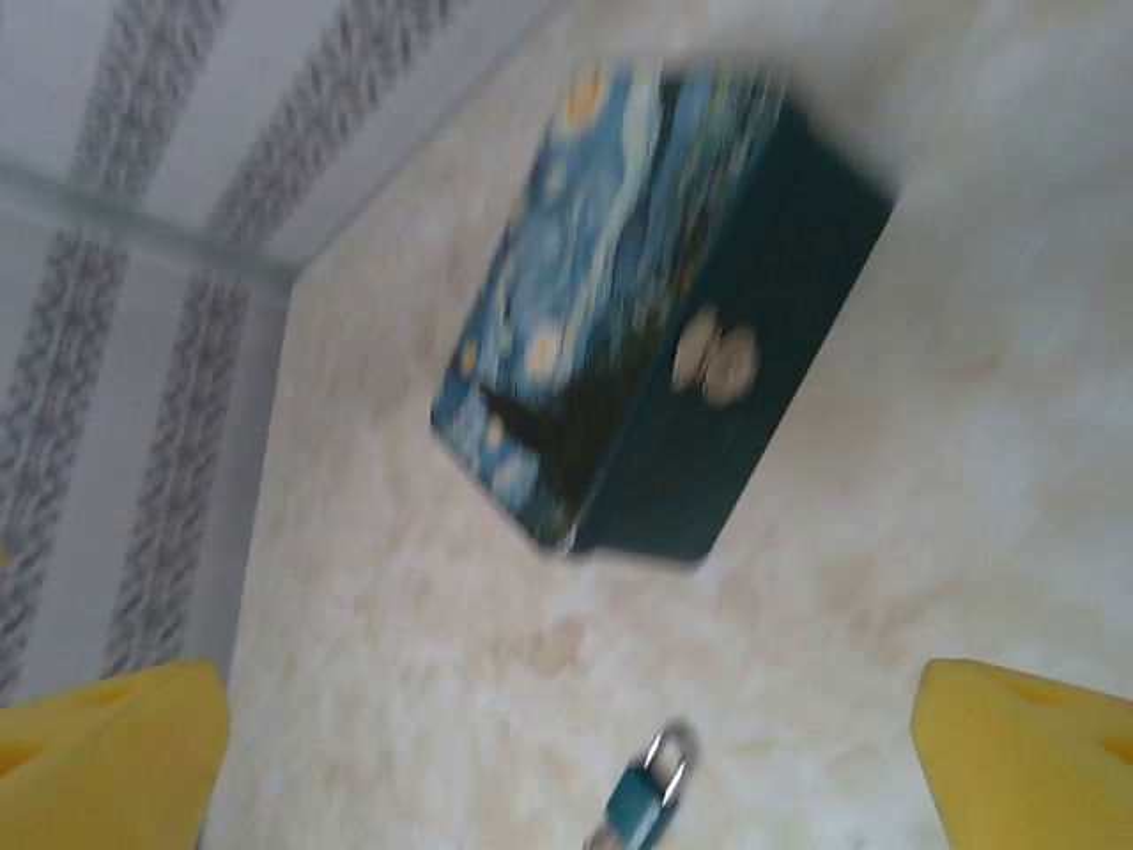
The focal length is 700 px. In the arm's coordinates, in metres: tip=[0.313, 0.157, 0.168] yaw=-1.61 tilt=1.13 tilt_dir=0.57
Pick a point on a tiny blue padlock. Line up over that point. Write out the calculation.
Tiny blue padlock: pixel (647, 795)
Going straight down, the gripper lands at: (1022, 699)
Error right in the picture ≈ -0.137 m
Error up in the picture ≈ -0.032 m
Picture right, in the arm's axes = (cos(yaw), sin(yaw)) = (cos(-1.61), sin(-1.61)) = (-0.039, -0.999)
Picture up, in the arm's axes = (-sin(yaw), cos(yaw)) = (0.999, -0.039)
Move = error right * picture right + error up * picture up = -0.137 * (-0.039, -0.999) + (-0.032) * (0.999, -0.039) = (-0.027, 0.138) m
Target = tip + move = (0.313, 0.157) + (-0.027, 0.138) = (0.286, 0.295) m
Length of the move = sqrt((-0.027)^2 + 0.138^2) = 0.141 m
Already lined up (within 0.02 m)? 0.141 >= 0.02, so no
